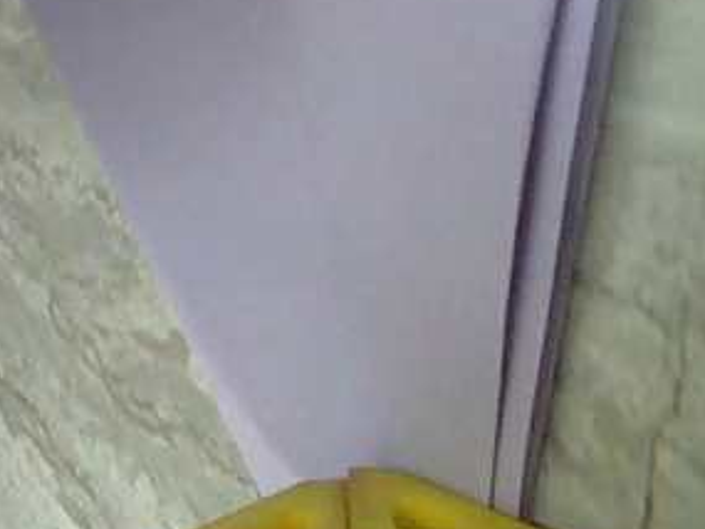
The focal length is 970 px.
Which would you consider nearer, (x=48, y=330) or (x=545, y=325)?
(x=545, y=325)

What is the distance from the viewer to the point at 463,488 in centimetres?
8.7

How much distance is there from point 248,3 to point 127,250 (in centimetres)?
4.0

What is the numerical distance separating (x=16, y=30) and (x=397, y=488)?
0.252 feet

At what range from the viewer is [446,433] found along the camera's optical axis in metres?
0.086

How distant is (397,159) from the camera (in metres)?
0.081

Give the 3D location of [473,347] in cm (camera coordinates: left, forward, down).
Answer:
(-1.0, 8.1, 0.7)

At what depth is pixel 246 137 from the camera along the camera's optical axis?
9.4 centimetres

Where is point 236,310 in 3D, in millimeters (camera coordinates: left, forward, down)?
(12, 103, 5)

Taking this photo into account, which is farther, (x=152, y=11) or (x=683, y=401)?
(x=152, y=11)

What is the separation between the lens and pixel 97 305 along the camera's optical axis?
124 millimetres

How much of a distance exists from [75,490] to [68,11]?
0.068 m

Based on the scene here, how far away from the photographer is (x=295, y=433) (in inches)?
4.00

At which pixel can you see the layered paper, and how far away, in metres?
(337, 63), 0.083 metres

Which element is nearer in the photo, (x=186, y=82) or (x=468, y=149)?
(x=468, y=149)

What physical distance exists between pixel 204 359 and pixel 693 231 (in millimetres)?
61

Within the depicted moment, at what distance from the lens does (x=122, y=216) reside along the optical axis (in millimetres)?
116

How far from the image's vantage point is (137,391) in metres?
0.123
